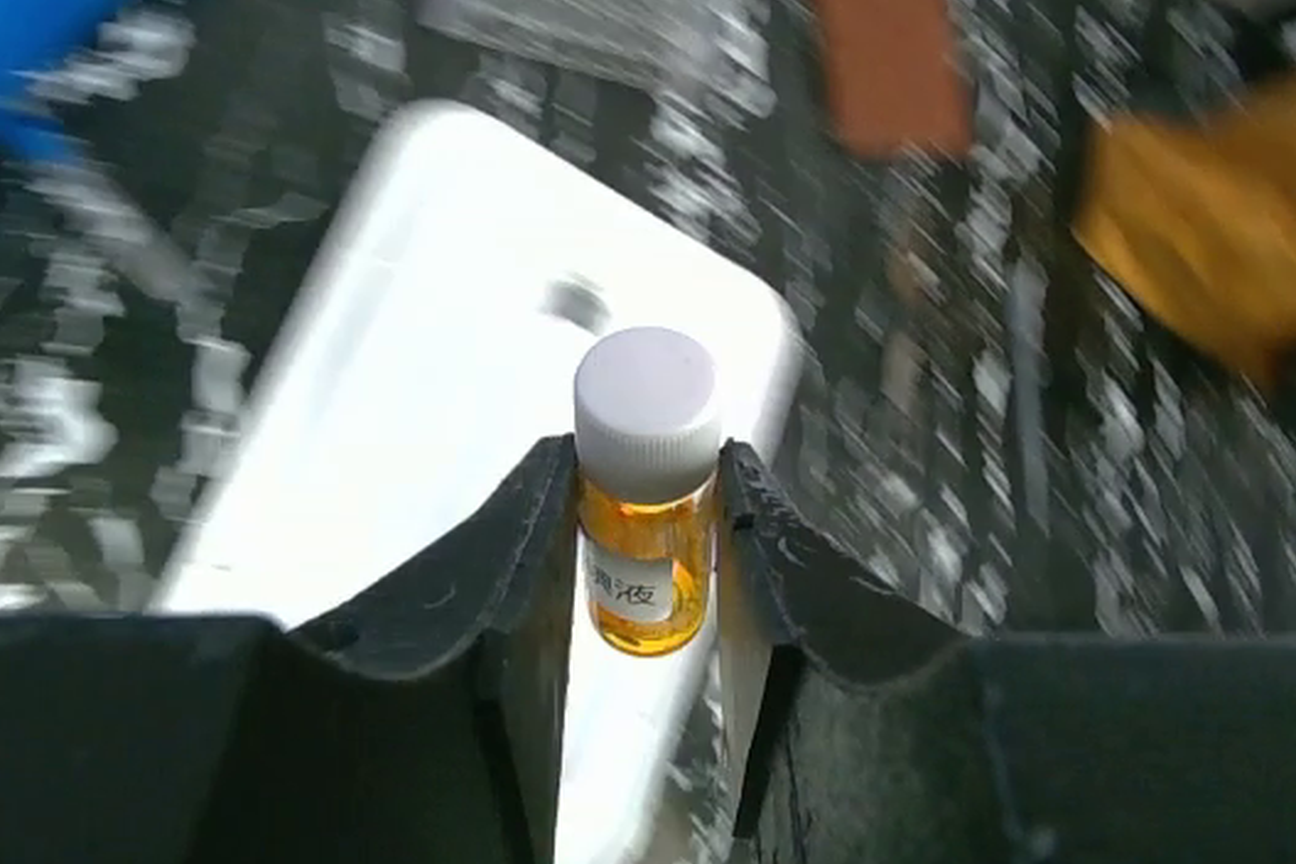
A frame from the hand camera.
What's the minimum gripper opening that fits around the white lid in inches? around 0.7 inches
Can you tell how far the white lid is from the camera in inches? around 4.8 inches
